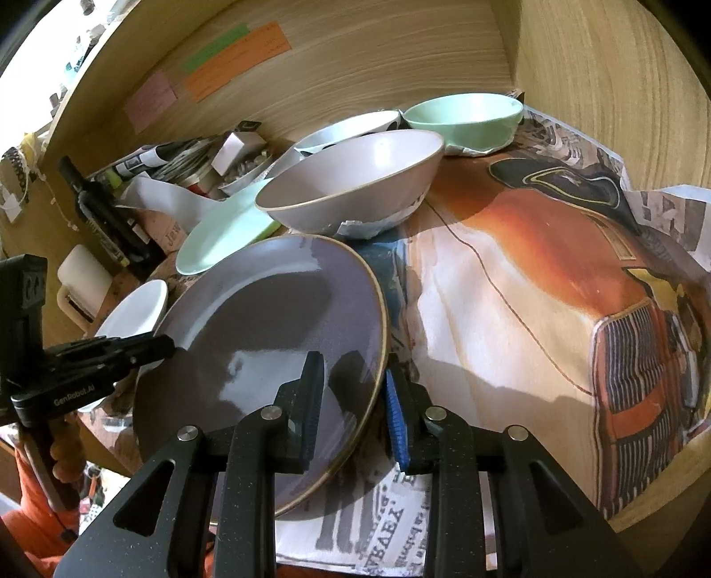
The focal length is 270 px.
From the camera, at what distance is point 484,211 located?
6.90 inches

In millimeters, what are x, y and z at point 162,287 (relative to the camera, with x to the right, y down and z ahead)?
(-220, -9, 274)

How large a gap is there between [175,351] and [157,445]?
82 mm

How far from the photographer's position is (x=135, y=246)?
35.3cm

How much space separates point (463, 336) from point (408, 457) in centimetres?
7.1

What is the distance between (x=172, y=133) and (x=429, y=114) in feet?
1.589

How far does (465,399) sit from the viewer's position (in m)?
0.102

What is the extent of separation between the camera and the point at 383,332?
0.115 metres

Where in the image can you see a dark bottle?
[107, 214]

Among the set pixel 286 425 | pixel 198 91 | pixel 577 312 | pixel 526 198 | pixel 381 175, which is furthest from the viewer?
pixel 198 91

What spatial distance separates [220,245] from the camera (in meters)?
0.317

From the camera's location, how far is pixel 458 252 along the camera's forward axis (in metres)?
0.156

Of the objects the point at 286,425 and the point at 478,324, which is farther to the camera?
the point at 478,324

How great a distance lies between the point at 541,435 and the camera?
7.8cm

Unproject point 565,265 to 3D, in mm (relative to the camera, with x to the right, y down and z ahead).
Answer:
(123, -17, 118)

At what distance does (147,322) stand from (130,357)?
14.9cm

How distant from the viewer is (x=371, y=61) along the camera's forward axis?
0.297 meters

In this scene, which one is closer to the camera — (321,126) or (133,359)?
(133,359)
